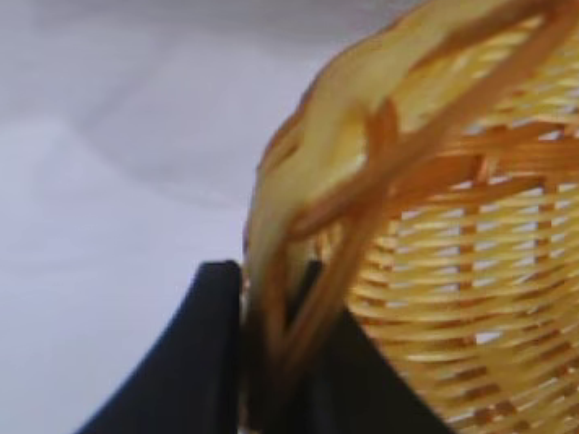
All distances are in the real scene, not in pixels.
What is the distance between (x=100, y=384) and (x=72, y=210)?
0.223 feet

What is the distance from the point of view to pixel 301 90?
0.257 metres

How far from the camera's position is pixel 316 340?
10.2 cm

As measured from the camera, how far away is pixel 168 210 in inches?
10.28

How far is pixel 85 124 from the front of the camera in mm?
236

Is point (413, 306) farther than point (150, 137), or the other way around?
point (150, 137)

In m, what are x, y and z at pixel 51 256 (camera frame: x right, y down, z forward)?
(-0.072, 0.012, 0.253)

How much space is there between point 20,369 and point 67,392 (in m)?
0.019

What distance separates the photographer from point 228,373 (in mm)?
99

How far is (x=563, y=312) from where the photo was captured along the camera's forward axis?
204 millimetres

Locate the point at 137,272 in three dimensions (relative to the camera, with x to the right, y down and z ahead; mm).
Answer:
(-48, 17, 269)

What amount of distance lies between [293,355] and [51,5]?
148mm

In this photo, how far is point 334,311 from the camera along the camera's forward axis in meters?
0.107

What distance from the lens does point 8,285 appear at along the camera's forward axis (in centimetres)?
25.3

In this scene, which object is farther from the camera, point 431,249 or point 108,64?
point 108,64

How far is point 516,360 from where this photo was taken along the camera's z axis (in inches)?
7.85

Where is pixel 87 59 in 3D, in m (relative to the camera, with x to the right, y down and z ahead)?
(-0.056, -0.043, 0.226)

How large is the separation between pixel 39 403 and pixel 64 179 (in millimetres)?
82

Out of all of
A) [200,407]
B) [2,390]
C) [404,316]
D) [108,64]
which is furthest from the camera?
[2,390]

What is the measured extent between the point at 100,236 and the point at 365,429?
0.609ft

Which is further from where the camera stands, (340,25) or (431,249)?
(340,25)

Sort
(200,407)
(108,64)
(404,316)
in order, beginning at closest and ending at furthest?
(200,407)
(404,316)
(108,64)

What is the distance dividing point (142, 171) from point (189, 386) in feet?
0.554
